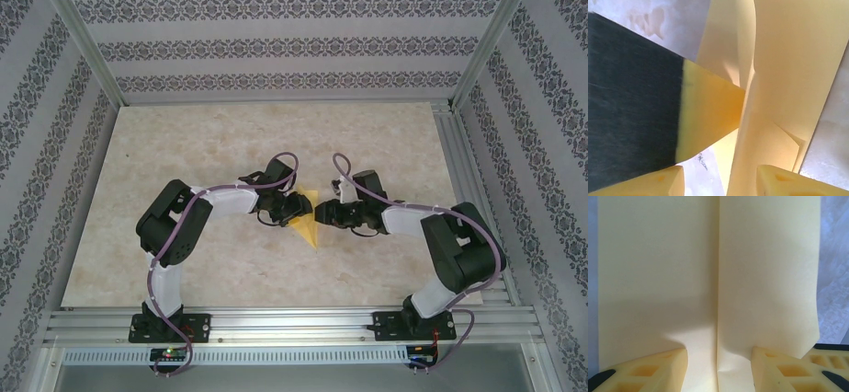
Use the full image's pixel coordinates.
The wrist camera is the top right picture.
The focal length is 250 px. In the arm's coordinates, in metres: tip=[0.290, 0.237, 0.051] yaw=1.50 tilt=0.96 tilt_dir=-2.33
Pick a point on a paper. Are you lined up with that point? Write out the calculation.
Paper: at (801, 22)
Where the gripper would land, going straight down: (784, 160)
Gap right in the picture ≈ 0.013 m
Gap up in the picture ≈ 0.064 m
Picture right, in the arm's axes = (cos(yaw), sin(yaw)) = (cos(1.50), sin(1.50)) = (0.071, 0.997)
Picture up, in the arm's axes = (-sin(yaw), cos(yaw)) = (-0.997, 0.071)
Move = gap right · picture right + gap up · picture up = 0.013 · (0.071, 0.997) + 0.064 · (-0.997, 0.071) = (-0.063, 0.018) m
Target = tip + move = (0.290, 0.237) + (-0.063, 0.018) = (0.227, 0.255) m
Length of the move = √((-0.063)² + 0.018²) = 0.066 m
Lined up (within 0.02 m)? 0.066 ≥ 0.02, so no
